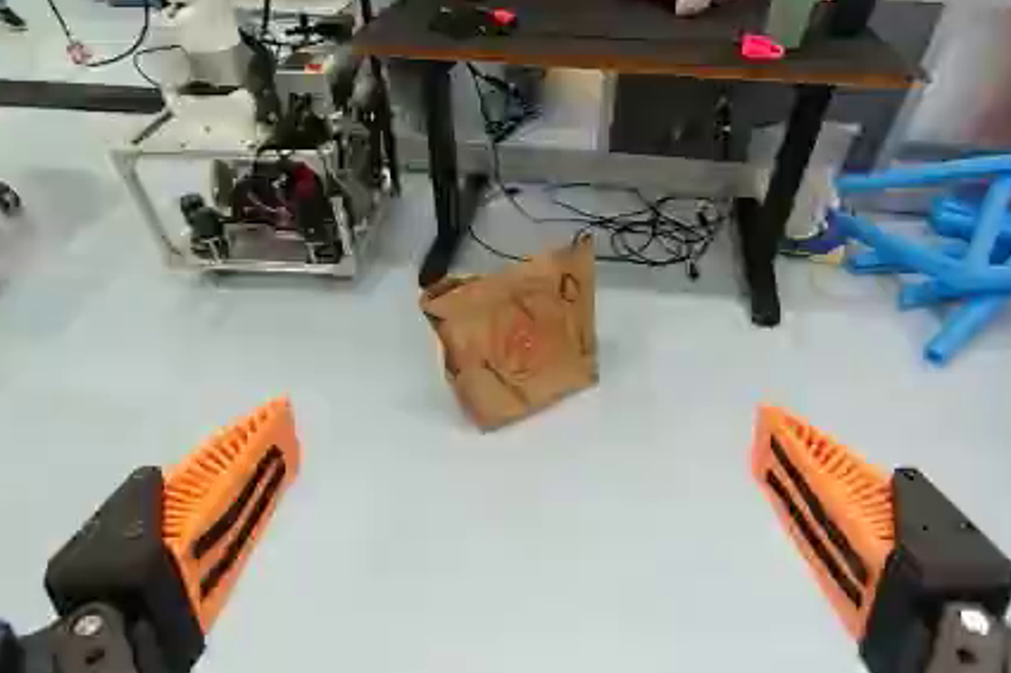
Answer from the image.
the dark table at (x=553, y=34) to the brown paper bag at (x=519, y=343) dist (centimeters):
64.3
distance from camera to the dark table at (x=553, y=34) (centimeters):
117.1
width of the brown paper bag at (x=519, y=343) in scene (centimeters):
34.0
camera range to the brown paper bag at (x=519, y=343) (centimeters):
117.0
